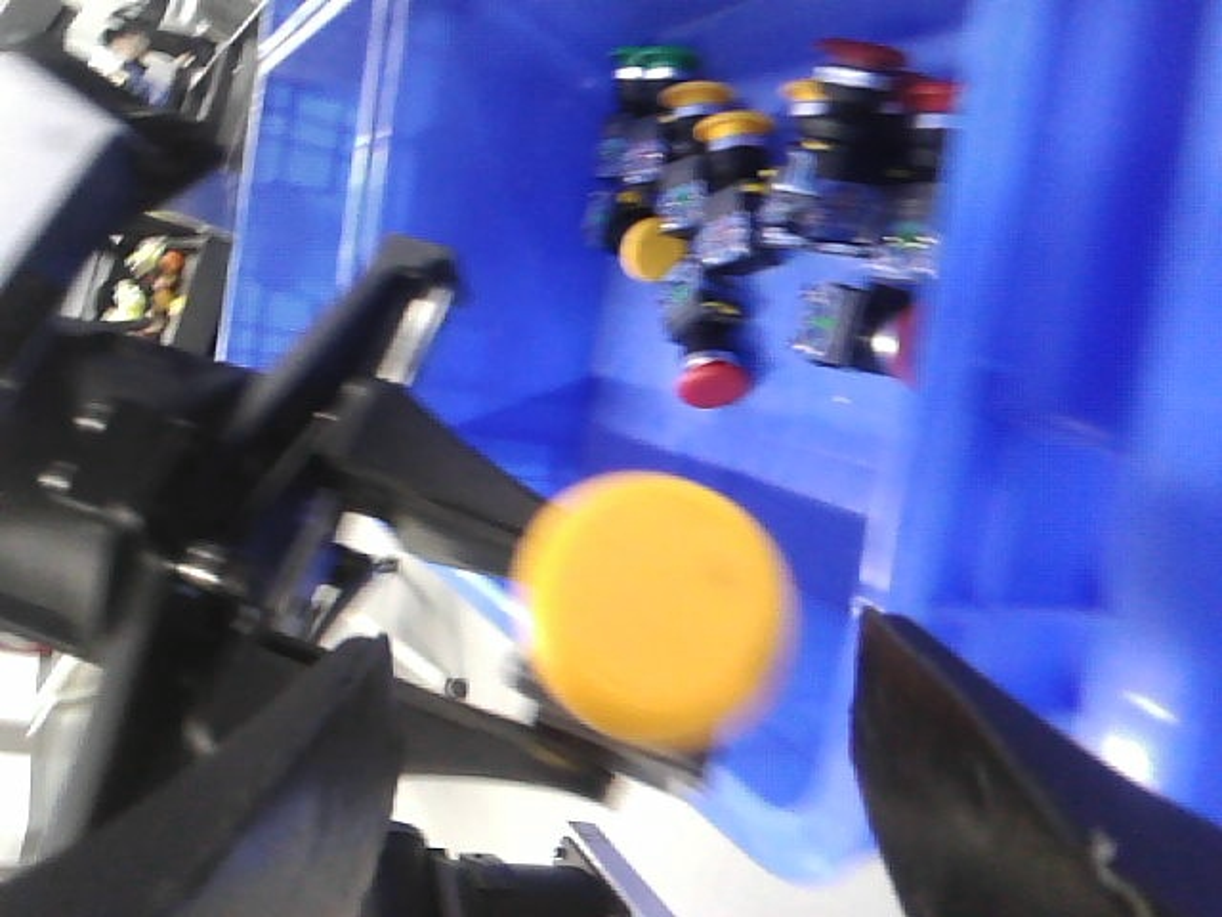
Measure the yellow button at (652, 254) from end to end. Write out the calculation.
True size ~ 3.3 cm
Edges: (628, 230), (669, 271)
Apparent size = sqrt((669 - 628)**2 + (271 - 230)**2) = 58 px
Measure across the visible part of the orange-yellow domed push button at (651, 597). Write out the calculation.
True size ~ 4.0 cm
Edges: (596, 727), (699, 486)
Apparent size = sqrt((699 - 596)**2 + (727 - 486)**2) = 262 px
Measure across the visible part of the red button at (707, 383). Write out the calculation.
True size ~ 3.6 cm
Edges: (678, 383), (749, 383)
Apparent size = 749 - 678 = 71 px
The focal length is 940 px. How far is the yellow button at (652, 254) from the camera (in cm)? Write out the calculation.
Distance from the camera = focal length * true size / apparent size = 940 * 3.3 / 58 = 53.5 cm
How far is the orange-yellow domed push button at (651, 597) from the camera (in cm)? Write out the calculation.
Distance from the camera = focal length * true size / apparent size = 940 * 4.0 / 262 = 14.4 cm
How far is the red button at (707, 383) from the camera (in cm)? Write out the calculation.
Distance from the camera = focal length * true size / apparent size = 940 * 3.6 / 71 = 47.7 cm
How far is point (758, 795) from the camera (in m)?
0.22
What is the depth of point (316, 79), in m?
0.88
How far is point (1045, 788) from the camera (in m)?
0.07
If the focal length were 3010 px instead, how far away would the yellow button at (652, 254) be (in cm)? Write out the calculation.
Distance from the camera = focal length * true size / apparent size = 3010 * 3.3 / 58 = 171.3 cm
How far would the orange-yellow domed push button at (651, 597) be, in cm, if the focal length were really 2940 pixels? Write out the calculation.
Distance from the camera = focal length * true size / apparent size = 2940 * 4.0 / 262 = 44.9 cm
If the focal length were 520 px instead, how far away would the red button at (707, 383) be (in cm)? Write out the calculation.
Distance from the camera = focal length * true size / apparent size = 520 * 3.6 / 71 = 26.4 cm
